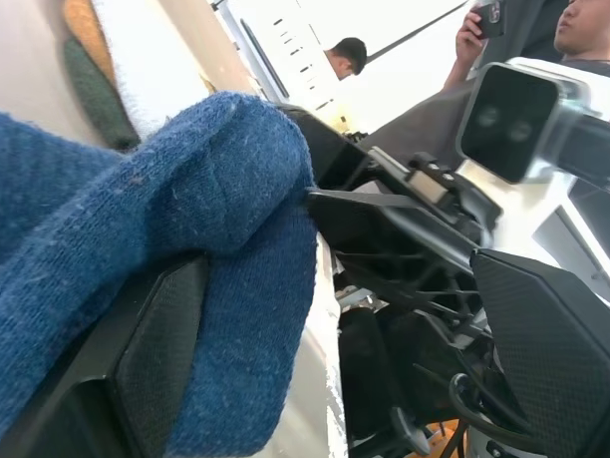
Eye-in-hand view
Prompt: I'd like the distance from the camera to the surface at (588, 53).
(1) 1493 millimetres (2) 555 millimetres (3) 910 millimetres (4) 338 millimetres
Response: 3

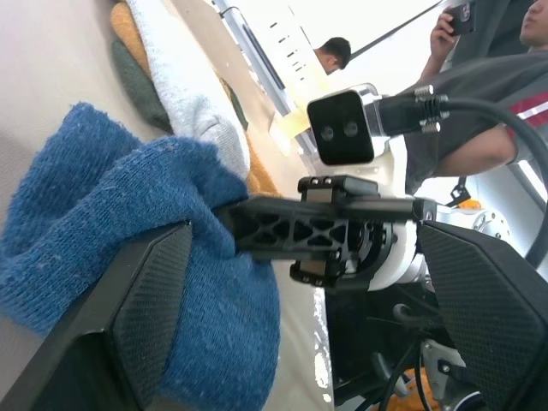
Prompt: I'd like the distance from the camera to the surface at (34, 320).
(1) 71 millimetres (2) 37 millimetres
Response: 1

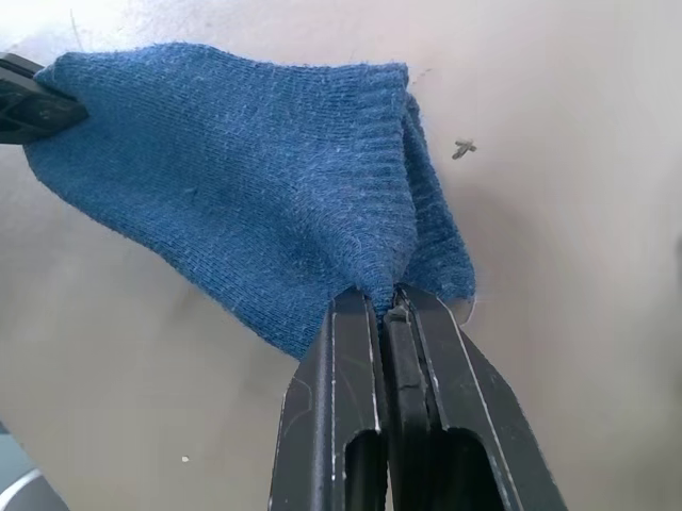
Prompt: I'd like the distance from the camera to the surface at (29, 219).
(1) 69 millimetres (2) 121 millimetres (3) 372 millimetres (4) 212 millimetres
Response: 4

